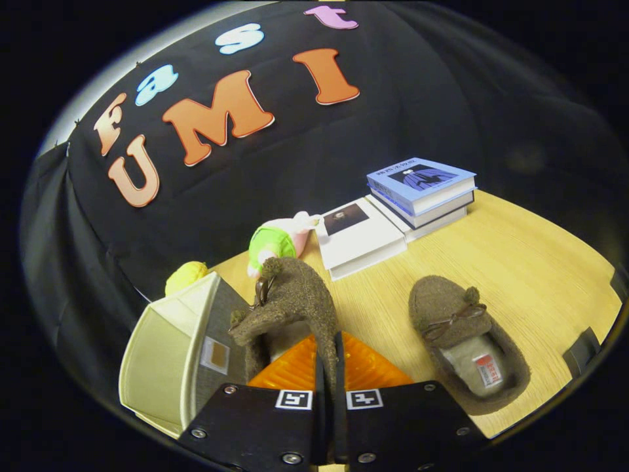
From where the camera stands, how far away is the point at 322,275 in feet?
1.425

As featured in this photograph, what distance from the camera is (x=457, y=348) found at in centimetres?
14.6

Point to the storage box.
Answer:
(168, 348)

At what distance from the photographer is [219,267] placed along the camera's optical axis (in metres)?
0.704

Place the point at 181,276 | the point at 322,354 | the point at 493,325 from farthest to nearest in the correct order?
1. the point at 181,276
2. the point at 493,325
3. the point at 322,354

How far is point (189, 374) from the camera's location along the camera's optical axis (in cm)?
12.0

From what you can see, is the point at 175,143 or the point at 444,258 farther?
the point at 175,143

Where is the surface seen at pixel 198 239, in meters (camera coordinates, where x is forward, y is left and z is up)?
(0.794, 0.476, -0.012)

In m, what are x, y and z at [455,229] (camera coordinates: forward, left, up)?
(0.372, -0.285, 0.018)

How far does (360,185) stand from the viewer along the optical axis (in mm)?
759

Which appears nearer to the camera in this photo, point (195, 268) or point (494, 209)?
point (494, 209)

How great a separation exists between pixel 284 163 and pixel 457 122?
0.707 m

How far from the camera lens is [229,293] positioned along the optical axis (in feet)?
0.868

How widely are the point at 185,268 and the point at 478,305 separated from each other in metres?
0.692

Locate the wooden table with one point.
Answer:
(535,263)

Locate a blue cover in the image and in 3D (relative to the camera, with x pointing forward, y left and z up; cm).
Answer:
[423,187], at (36.6, -20.7, 10.9)

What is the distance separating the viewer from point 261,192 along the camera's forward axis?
2.416 feet

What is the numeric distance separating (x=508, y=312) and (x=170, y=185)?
1010mm

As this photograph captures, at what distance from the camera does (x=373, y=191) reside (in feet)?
1.880

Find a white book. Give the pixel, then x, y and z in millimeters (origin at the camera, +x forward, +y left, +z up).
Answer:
[358, 239], at (434, -89, -8)

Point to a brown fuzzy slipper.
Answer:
(292, 305)

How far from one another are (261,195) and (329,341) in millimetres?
700
